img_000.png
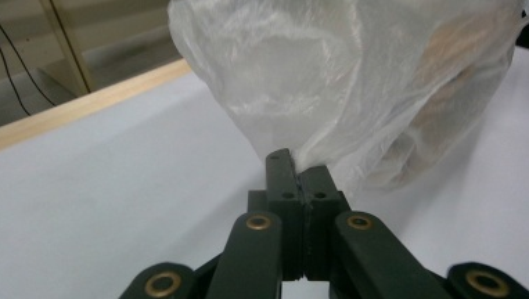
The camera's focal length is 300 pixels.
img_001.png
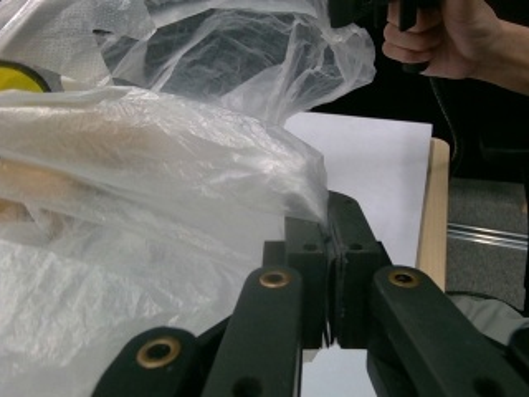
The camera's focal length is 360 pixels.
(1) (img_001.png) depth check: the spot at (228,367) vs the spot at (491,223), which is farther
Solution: spot at (491,223)
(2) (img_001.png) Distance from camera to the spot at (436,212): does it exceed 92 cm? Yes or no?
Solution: no
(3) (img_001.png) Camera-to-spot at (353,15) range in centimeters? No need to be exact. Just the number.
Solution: 23
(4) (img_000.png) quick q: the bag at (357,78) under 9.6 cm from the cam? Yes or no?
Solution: no
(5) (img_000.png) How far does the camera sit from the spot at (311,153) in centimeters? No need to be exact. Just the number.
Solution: 12
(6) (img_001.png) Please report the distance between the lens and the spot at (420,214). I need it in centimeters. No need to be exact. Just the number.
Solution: 35
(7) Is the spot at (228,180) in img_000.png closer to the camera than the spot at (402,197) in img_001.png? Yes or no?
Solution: yes
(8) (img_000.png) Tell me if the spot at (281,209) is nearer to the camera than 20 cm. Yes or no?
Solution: yes
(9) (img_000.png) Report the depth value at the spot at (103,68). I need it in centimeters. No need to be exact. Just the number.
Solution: 167
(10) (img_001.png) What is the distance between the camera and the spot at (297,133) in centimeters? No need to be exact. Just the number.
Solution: 55
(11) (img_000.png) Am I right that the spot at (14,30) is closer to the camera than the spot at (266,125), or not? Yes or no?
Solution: no
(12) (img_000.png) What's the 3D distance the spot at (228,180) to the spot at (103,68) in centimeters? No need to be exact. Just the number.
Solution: 171
